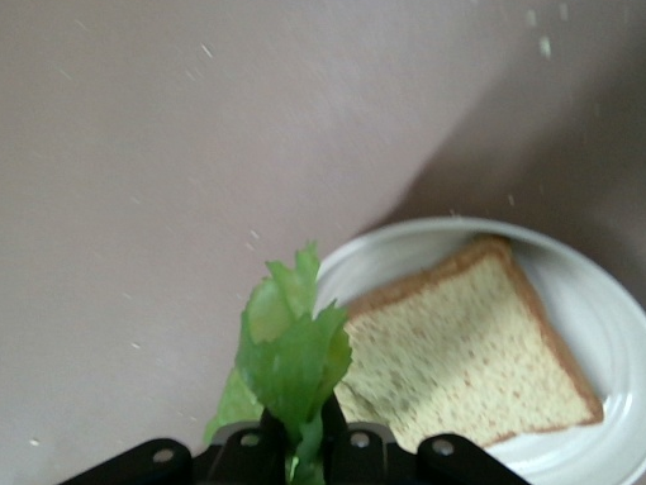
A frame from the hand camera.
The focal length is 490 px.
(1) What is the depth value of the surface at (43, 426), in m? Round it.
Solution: Roughly 0.48 m from the viewpoint.
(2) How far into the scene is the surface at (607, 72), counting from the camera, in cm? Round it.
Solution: Its depth is about 20 cm.
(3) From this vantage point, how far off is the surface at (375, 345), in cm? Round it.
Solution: Maybe 27 cm.
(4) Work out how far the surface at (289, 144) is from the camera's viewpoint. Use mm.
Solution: I'd say 264 mm.
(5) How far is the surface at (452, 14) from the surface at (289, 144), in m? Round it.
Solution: The distance is about 0.10 m.
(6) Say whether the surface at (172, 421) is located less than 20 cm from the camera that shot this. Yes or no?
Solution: no
